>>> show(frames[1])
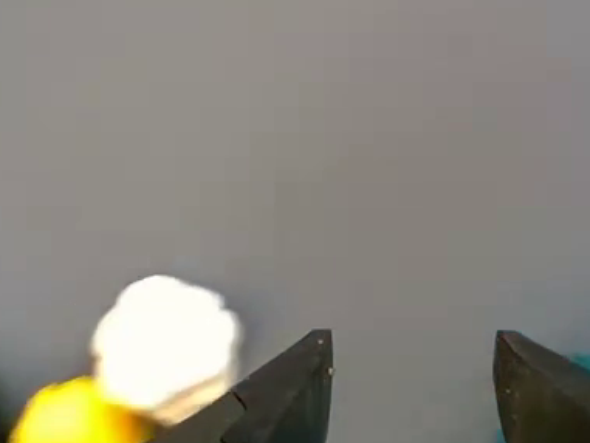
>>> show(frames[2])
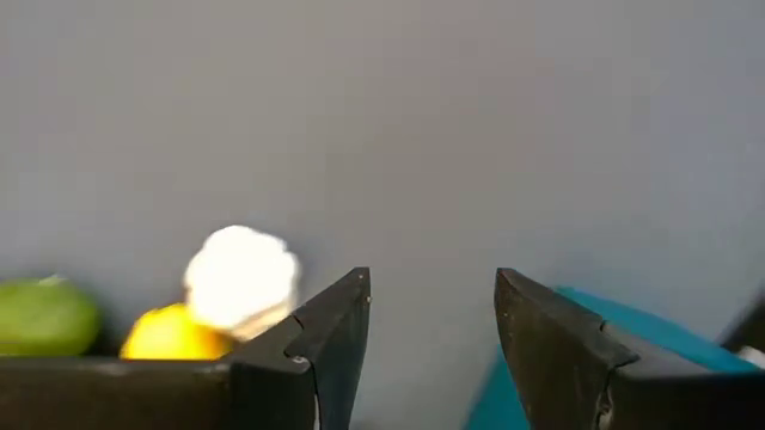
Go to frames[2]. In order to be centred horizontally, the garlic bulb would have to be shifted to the right.
